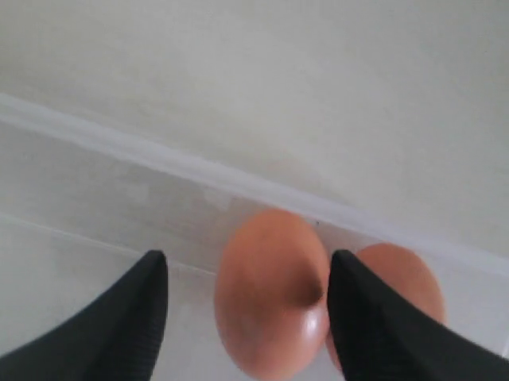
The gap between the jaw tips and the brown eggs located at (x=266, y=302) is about one centimetre.
